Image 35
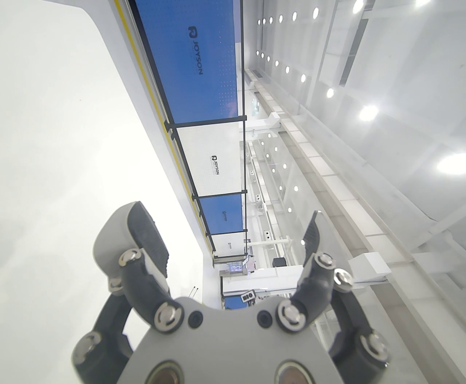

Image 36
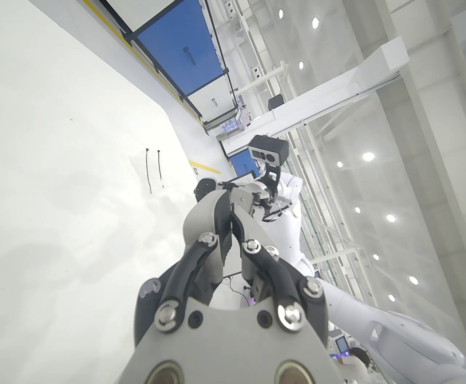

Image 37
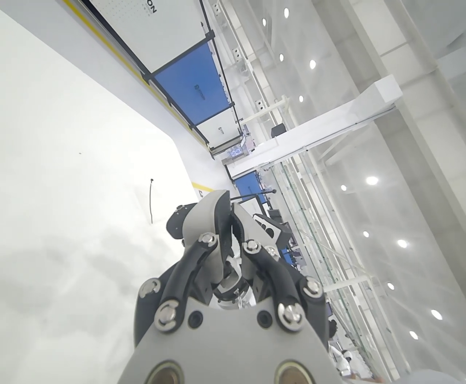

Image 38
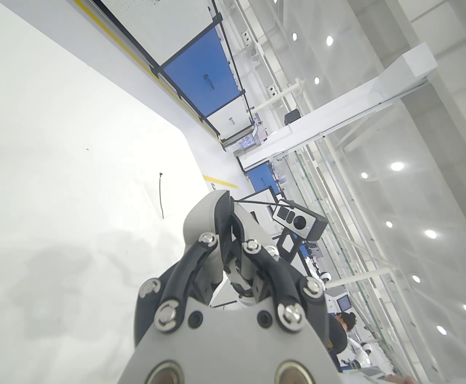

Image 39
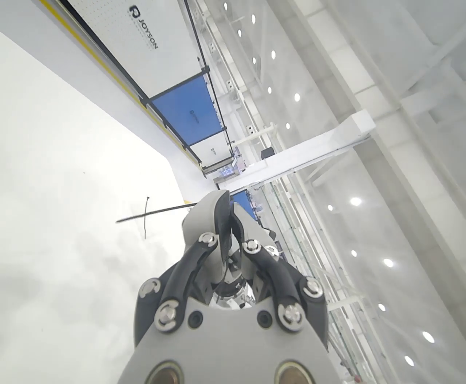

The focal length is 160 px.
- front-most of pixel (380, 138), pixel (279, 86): pixel (380, 138)
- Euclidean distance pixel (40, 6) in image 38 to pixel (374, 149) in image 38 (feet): 14.4
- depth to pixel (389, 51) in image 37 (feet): 7.4
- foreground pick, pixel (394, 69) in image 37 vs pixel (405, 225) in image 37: pixel (394, 69) in image 37
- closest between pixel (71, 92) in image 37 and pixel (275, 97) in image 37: pixel (71, 92) in image 37
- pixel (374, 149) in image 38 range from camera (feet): 10.1
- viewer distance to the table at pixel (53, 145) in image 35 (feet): 0.6
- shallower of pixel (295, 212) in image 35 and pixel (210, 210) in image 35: pixel (210, 210) in image 35
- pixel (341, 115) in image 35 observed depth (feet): 11.3
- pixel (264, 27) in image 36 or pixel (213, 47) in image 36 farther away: pixel (264, 27) in image 36
